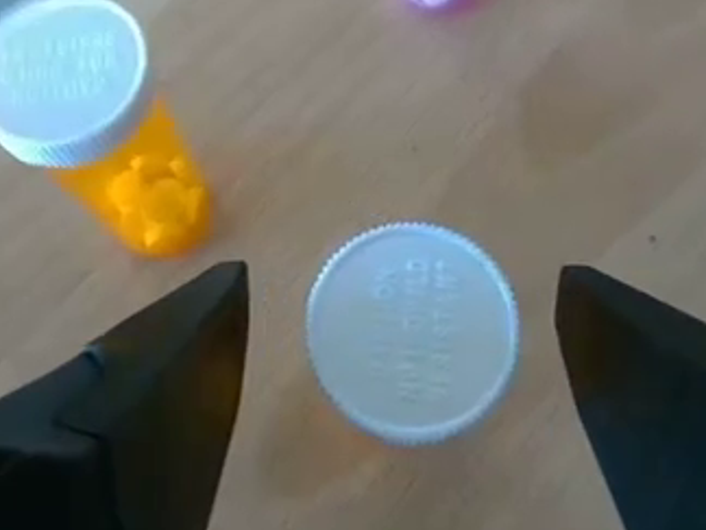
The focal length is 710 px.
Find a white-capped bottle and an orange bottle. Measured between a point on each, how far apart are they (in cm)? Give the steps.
White-capped bottle: at (410, 330), depth ≈ 8.5 cm
Orange bottle: at (101, 138), depth ≈ 10.1 cm
Gap in the image plane ≈ 4.9 cm
Depth gap = 10.1 − 8.5 = 1.6 cm
Straight-line distance = √(gap in the image plane² + depth gap²) = √(4.9² + 1.6²) = 5.2 cm
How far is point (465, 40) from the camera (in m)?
0.173
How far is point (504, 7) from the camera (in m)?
0.176
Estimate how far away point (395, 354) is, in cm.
8.4
